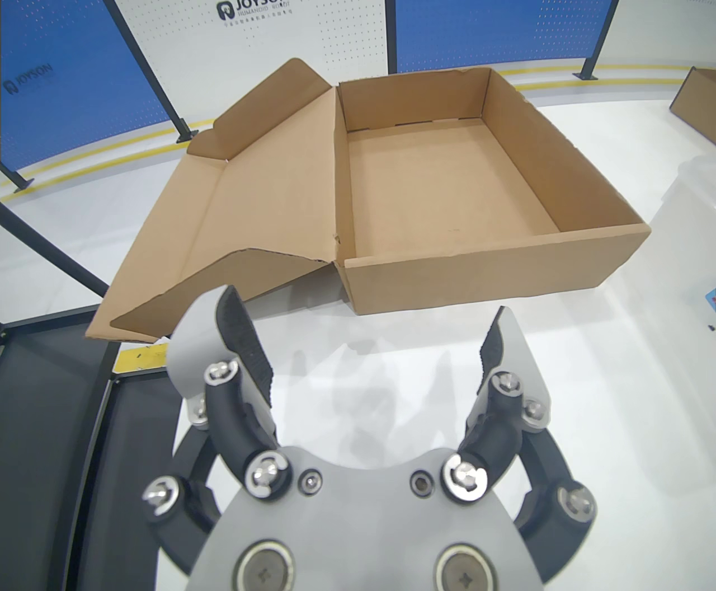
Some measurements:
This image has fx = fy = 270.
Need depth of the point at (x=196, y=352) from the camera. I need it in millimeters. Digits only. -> 87
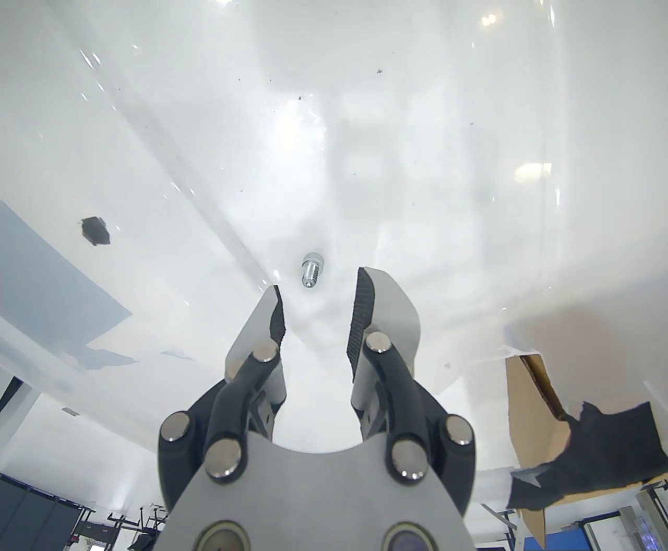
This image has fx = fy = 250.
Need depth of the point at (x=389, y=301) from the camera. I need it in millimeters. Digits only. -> 103
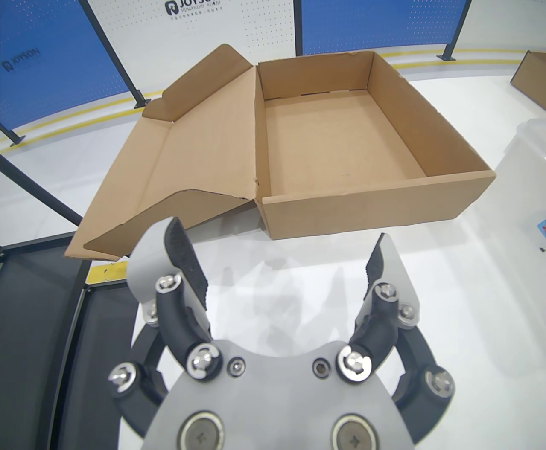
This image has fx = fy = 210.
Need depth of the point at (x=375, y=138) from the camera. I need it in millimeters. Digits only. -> 304
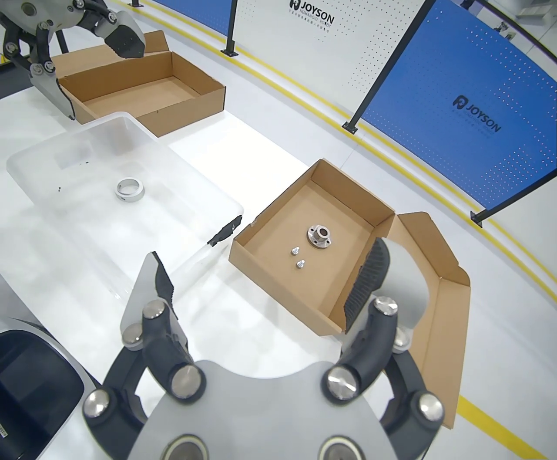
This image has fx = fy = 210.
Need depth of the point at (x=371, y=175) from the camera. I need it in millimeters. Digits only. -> 1622
